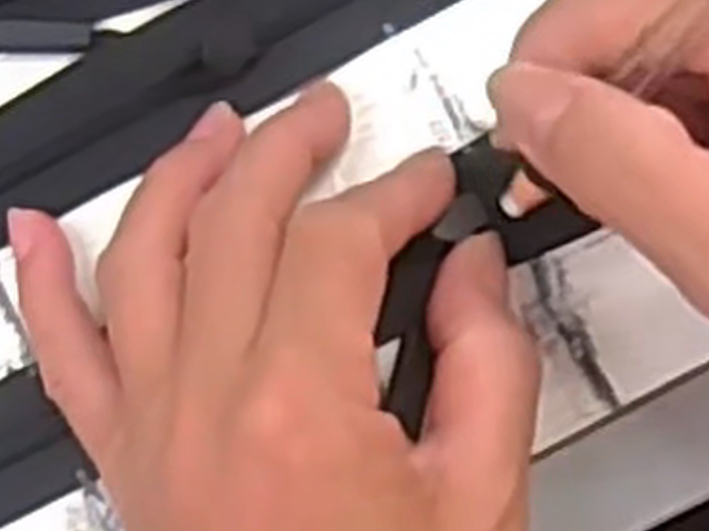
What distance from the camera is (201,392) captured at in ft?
0.931

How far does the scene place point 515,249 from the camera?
0.335 metres

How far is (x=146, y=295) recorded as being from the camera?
30.1 cm

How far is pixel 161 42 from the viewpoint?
1.115ft

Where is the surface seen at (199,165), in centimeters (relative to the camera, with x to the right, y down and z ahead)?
(-3.5, -2.2, 32.2)

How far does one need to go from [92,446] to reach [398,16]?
12.3cm

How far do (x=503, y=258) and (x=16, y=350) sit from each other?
114mm

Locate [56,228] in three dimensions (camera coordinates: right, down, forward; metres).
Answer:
(-0.070, -0.008, 0.335)

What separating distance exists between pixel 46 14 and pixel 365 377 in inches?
5.06

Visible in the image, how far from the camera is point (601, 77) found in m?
0.286

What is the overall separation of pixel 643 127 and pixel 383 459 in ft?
0.255

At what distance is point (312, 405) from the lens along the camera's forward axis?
0.889ft

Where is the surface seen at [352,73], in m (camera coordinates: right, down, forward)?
(-0.001, -0.045, 0.343)

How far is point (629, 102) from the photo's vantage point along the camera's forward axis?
28.0 cm

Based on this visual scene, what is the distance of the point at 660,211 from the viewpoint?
27.4 cm

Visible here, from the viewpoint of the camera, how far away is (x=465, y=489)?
292 millimetres

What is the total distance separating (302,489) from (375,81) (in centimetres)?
11.2
